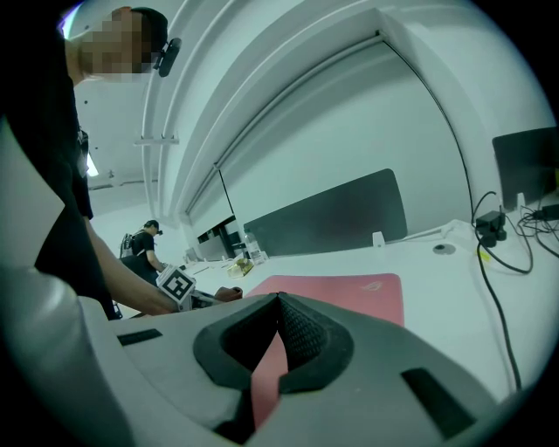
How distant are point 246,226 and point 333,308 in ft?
2.545

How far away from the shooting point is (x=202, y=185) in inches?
64.89

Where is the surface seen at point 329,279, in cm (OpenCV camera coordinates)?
(14.5, 15.8, 35.7)

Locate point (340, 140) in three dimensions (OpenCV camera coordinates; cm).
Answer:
(32.3, -45.9, 60.2)

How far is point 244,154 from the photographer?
3.429ft

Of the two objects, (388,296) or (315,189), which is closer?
(388,296)

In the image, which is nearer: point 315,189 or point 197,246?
point 315,189

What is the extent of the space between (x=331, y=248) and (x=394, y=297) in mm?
337

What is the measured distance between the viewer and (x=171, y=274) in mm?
235

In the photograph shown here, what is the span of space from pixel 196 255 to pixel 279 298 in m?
2.190

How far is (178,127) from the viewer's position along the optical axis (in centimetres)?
90.6

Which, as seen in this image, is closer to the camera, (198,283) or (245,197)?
(198,283)

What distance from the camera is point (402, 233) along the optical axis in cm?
34.9

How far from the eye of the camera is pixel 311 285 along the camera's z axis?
362 millimetres

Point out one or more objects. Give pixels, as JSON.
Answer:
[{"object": "person", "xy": [144, 249]}]

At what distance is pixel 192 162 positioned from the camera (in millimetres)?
1346

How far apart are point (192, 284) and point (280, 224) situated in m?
0.461

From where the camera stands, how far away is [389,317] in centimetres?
15.9
